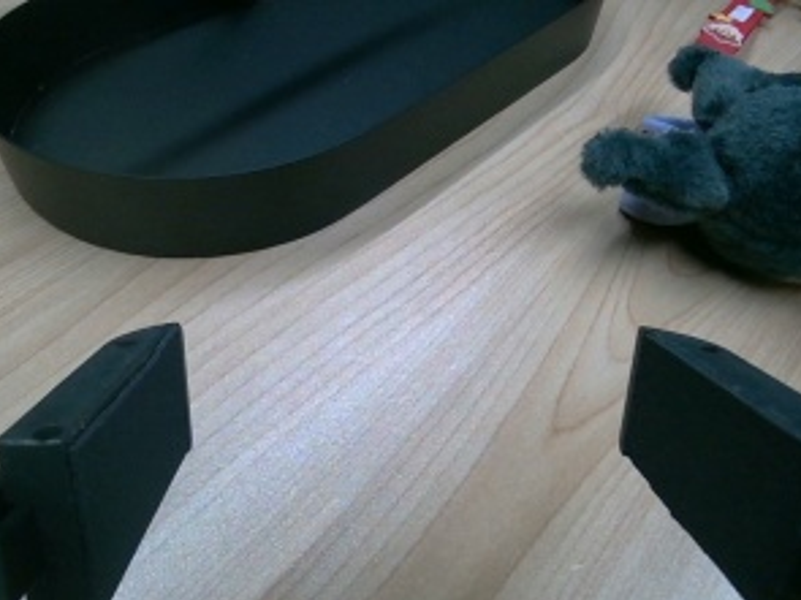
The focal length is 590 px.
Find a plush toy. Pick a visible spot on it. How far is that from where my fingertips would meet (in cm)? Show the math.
Where the fingertips would meet: at (400, 365), depth ≈ 11.4 cm
Plush toy: at (788, 172), depth ≈ 16.0 cm
Forward = object depth − fingertip depth = 16.0 − 11.4 = 4.6 cm
Right of the fingertips ≈ 11.0 cm
Down from the fingertips ≈ -5.0 cm
Total distance = √(forward² + right² + down²) = √(4.6² + 11.0² + (-5.0)²) = 12.9 cm
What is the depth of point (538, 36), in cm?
22.9
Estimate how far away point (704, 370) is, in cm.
7.8
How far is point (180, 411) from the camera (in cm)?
9.5
